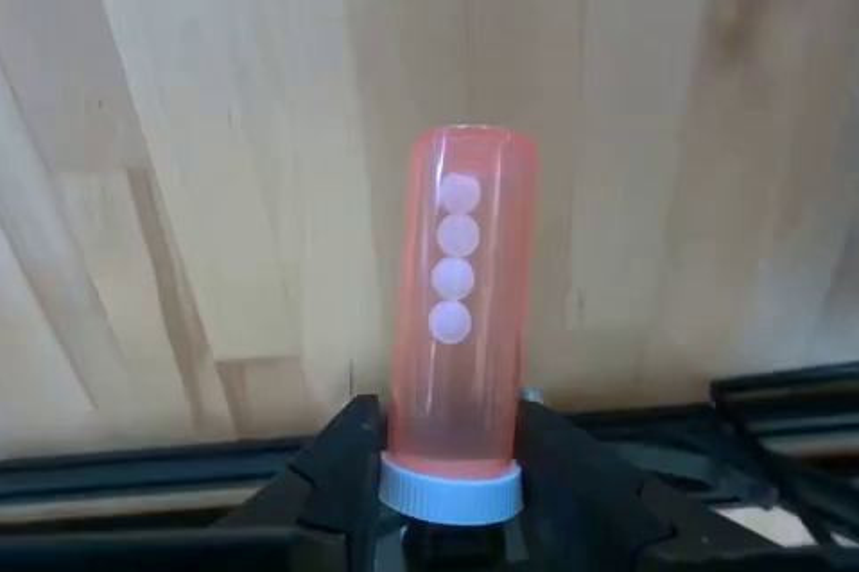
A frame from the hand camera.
the pink bottle at <449, 477> width (real): 22 millimeters
range to the pink bottle at <449, 477>: 92 millimeters
